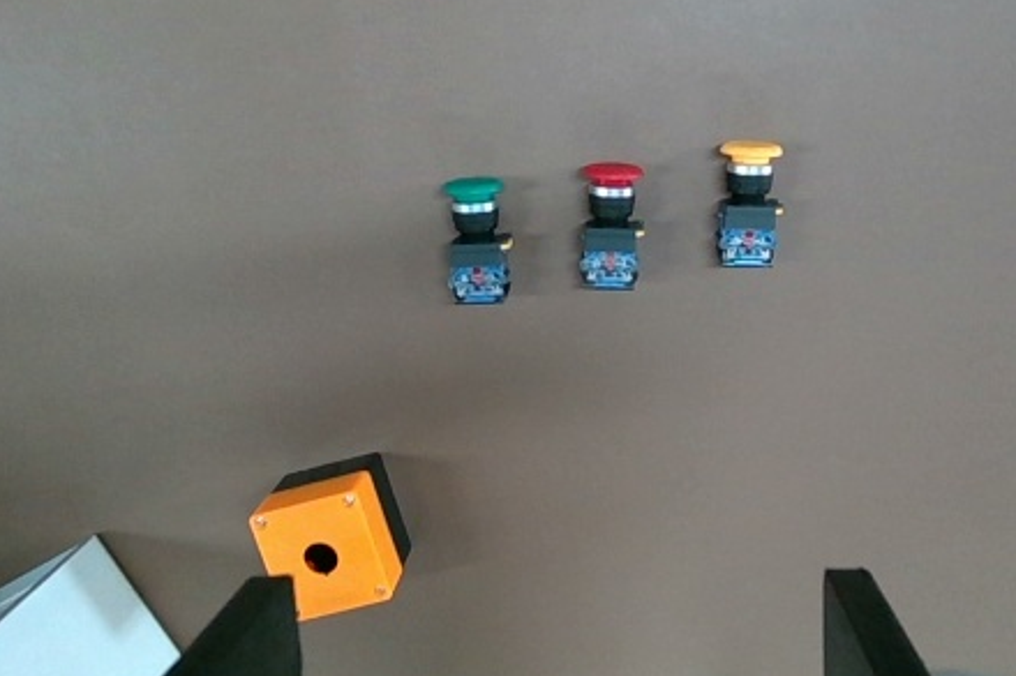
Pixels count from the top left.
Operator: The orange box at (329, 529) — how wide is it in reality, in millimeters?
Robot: ~89 millimeters
